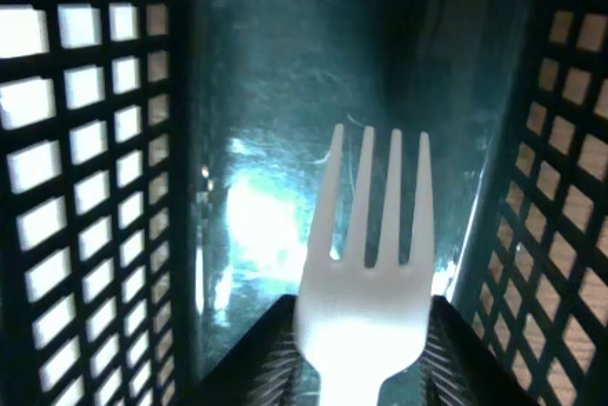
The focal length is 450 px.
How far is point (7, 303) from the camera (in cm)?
8.1
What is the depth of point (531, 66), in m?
0.129
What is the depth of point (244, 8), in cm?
13.4
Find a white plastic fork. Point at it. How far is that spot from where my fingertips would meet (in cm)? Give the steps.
Where the fingertips would meet: at (357, 329), depth ~ 9.5 cm
White plastic fork: at (360, 305), depth ~ 8.9 cm
Ahead = object depth - fingertip depth = 8.9 - 9.5 = -0.6 cm
Right of the fingertips ~ 0.1 cm
Down from the fingertips ~ -0.7 cm
Distance = sqrt(ahead**2 + right**2 + down**2) = sqrt((-0.6)**2 + 0.1**2 + (-0.7)**2) = 0.9 cm
